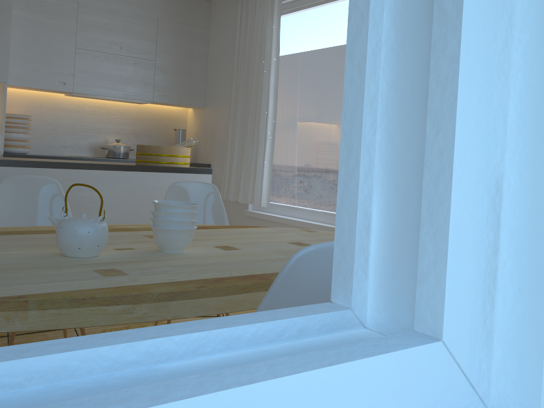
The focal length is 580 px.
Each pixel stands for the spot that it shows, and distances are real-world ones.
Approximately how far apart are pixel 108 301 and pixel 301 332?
1.16m

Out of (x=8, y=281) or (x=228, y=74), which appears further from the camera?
(x=228, y=74)

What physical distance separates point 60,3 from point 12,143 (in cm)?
135

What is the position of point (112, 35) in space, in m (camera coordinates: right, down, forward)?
(-1.55, -1.63, 5.54)

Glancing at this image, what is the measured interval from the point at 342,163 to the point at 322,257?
2.78ft

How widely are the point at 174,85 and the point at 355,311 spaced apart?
6.00 metres

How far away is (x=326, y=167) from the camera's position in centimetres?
476

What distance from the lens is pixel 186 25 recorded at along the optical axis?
236 inches

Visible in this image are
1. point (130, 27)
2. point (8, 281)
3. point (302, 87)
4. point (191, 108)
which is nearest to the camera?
point (8, 281)

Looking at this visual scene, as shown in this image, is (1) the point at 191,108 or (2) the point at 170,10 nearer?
(2) the point at 170,10

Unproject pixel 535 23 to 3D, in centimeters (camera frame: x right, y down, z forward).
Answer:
(9, -6, 19)

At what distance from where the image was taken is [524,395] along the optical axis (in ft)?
0.63

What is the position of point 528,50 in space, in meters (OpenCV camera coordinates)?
(0.09, -0.05, 0.19)

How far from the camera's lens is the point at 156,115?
6.31m

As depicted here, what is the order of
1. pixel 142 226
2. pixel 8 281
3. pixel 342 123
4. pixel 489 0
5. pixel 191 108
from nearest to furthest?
1. pixel 489 0
2. pixel 342 123
3. pixel 8 281
4. pixel 142 226
5. pixel 191 108

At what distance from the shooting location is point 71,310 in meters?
1.26

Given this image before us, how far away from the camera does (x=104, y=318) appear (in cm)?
129

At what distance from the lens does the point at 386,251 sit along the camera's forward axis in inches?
8.4

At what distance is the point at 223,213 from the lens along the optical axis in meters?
3.11

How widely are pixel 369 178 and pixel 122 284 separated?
1.27m

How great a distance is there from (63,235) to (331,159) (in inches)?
128

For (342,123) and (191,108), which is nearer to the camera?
(342,123)

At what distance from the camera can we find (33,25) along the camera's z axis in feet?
16.8
